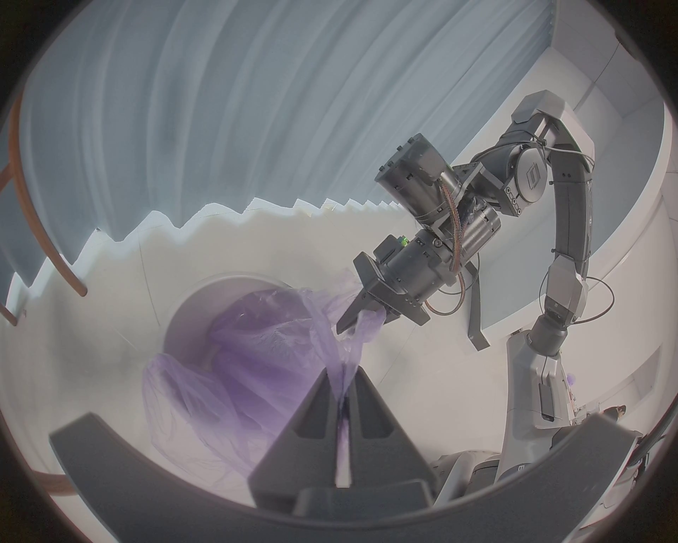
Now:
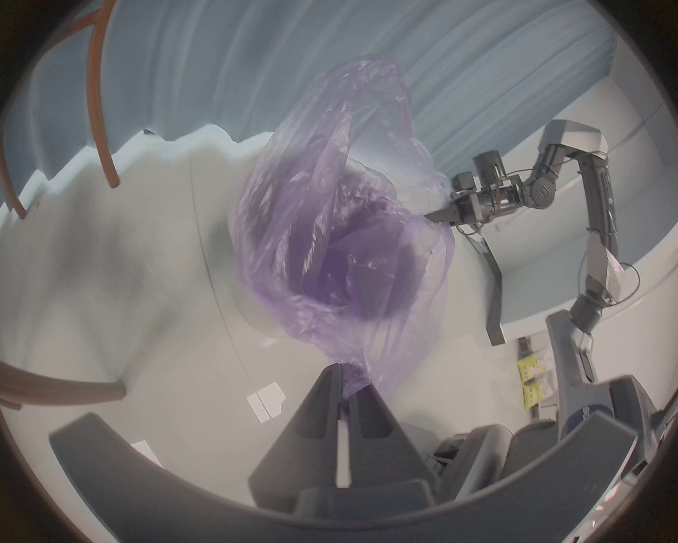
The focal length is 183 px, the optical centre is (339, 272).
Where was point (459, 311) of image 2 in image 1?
[432, 331]
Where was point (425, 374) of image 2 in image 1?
[397, 408]
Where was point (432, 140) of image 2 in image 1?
[376, 166]
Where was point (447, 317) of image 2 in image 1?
[417, 343]
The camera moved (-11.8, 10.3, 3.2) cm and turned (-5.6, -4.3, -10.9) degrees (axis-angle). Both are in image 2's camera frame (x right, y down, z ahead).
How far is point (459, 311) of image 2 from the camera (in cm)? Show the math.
Match in image 1: (432, 331)
Lens distortion: too large to triangulate
Depth ~ 77.4 cm
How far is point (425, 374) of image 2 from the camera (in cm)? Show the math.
Match in image 1: (397, 408)
Lens distortion: too large to triangulate
Depth ~ 48.0 cm
